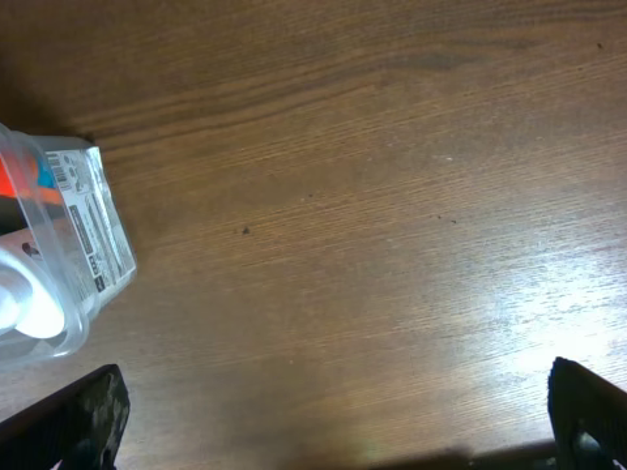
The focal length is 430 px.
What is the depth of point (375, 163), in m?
0.30
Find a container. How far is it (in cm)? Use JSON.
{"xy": [77, 233], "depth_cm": 24.9}
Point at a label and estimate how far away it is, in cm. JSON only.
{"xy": [103, 240], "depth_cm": 27.5}
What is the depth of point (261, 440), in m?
0.36
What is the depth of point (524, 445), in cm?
35.3
